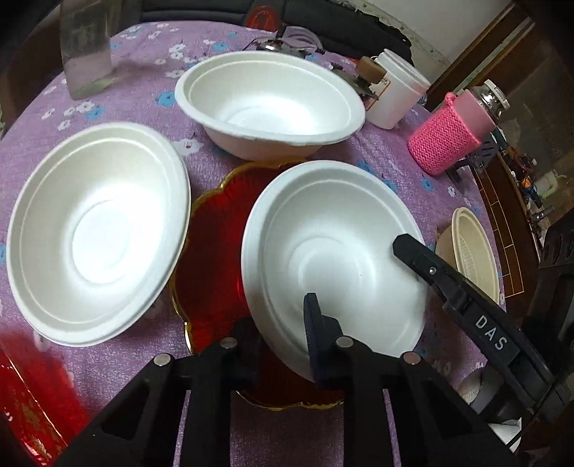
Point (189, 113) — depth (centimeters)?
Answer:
10.9 centimeters
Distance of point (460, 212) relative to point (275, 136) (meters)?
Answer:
0.216 meters
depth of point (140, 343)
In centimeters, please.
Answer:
10.0 centimeters
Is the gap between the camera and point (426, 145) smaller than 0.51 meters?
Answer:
Yes
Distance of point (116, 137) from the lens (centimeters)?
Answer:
9.8 centimeters
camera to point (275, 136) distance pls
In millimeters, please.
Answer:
113 millimeters
